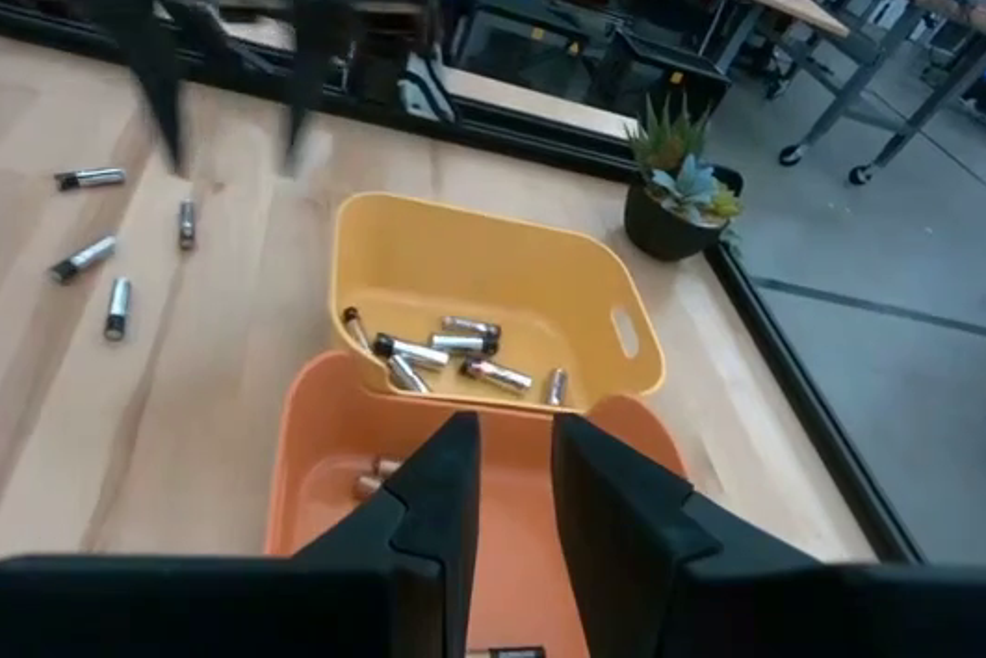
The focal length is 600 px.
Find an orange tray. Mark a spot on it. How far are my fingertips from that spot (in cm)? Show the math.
Where the fingertips would meet: pixel (518, 430), depth ≈ 10.9 cm
Orange tray: pixel (433, 259), depth ≈ 42.0 cm
Ahead = object depth - fingertip depth = 42.0 - 10.9 = 31.1 cm
Right of the fingertips ≈ -2.9 cm
Down from the fingertips ≈ -6.6 cm
Straight-line distance = √(ahead² + right² + down²) = √(31.1² + (-2.9)² + (-6.6)²) = 31.9 cm
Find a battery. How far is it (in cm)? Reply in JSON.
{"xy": [99, 250], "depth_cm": 37.4}
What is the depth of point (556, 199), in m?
0.608
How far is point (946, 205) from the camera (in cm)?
367.4
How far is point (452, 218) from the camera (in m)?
0.402
